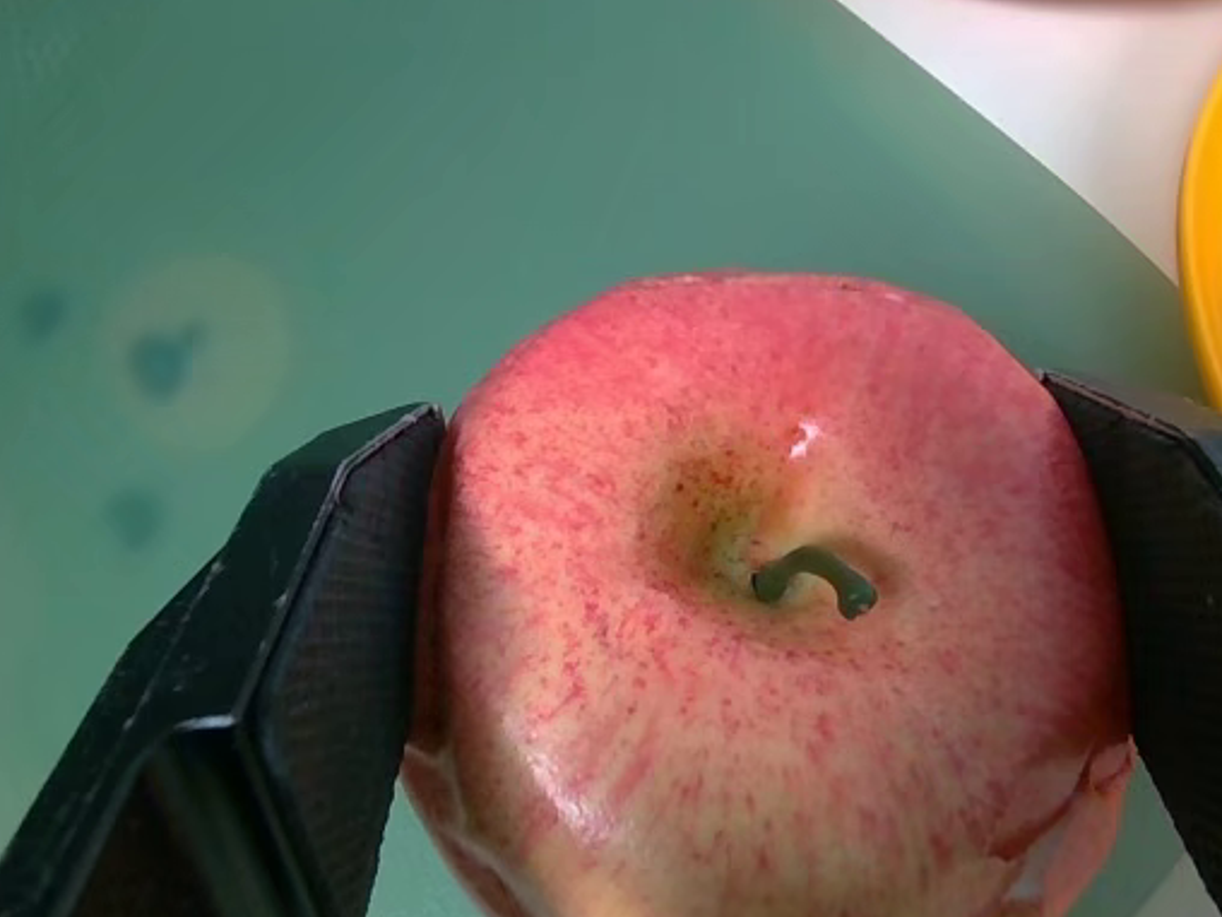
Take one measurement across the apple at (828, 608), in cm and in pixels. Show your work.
Physical span ≈ 6.0 cm
Endpoints: (422, 608), (1117, 608)
Span in the image = 1117 - 422 = 695 px
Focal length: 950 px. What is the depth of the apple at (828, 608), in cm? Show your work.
Depth = focal length × physical span / span in the image = 950 × 6.0 / 695 = 8.2 cm
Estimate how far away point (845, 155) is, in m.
0.214
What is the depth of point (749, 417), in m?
0.090
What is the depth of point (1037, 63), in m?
0.226
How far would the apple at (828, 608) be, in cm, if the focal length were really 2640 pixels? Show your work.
Depth = focal length × physical span / span in the image = 2640 × 6.0 / 695 = 22.8 cm
